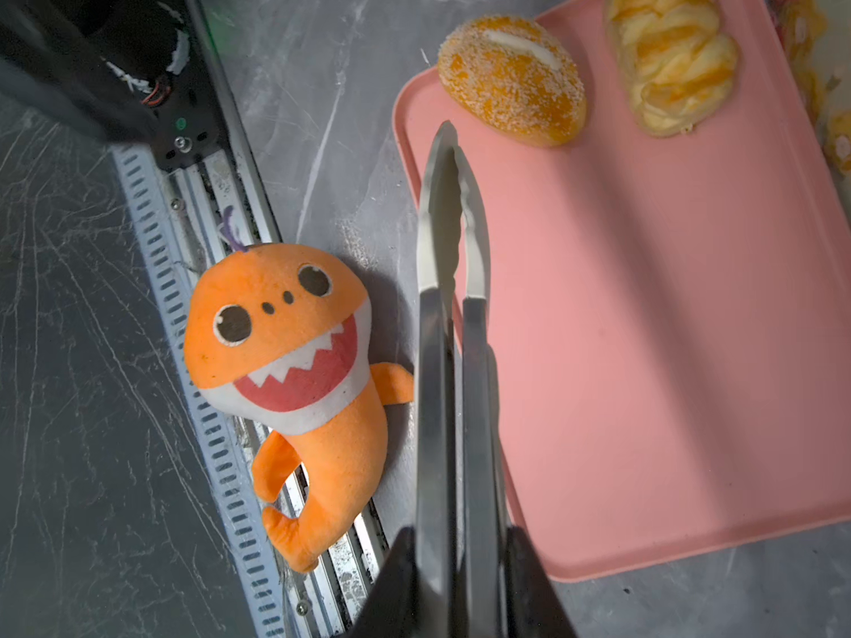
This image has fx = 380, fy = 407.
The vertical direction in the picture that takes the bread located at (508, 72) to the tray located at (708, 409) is down.
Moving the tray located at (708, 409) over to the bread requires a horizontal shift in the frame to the left.
